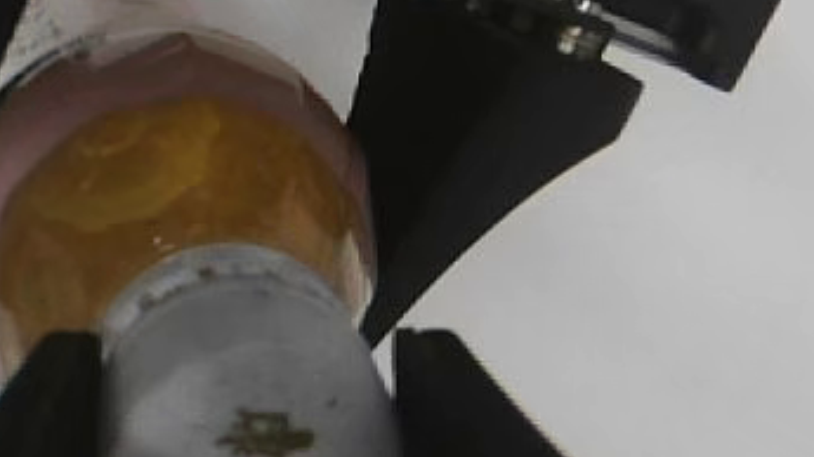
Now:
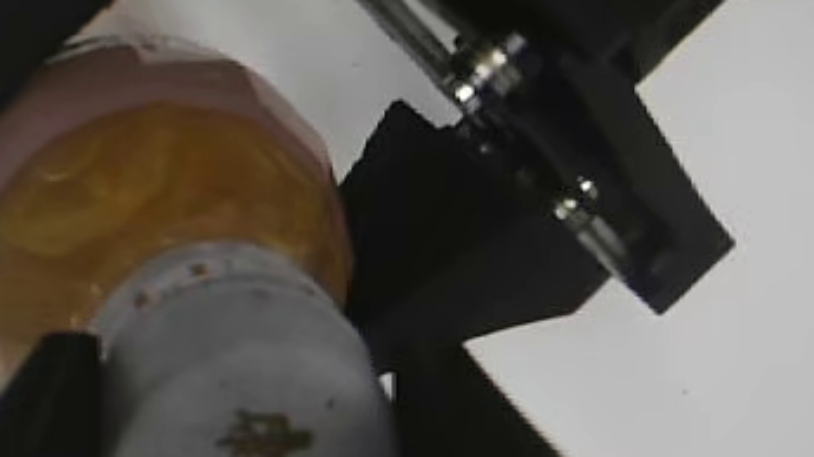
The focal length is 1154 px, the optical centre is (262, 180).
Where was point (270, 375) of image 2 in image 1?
moved
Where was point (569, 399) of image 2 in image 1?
[731, 162]
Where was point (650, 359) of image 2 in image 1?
[804, 91]
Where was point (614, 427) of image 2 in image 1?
[790, 172]
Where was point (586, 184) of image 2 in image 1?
[585, 5]
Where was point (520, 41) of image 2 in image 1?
out of view
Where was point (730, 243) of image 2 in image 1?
out of view
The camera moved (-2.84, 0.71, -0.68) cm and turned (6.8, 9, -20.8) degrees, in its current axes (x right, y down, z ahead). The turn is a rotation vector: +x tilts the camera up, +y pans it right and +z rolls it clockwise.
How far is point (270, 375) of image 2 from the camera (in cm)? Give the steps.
In image 1: it moved, so can't triangulate
Depth by eye: about 10.7 cm
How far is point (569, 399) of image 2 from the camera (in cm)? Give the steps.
In image 1: (731, 162)
Lens distortion: small
With the camera's turn undone = (731, 162) rotated by (-6.8, -9, 20.8) degrees = (492, 425)
Shift in x = 492 - 569 = -77 px
Pixels from centre = 492 - 262 = 230 px
Depth = (focal length * move right - pixels from centre * move ahead) / shift = (1154 * (-2.84) - 230 * (-0.68)) / (-77) = (-3277.36 - (-156.4)) / (-77) = -3120.96 / (-77) = 40.5 cm
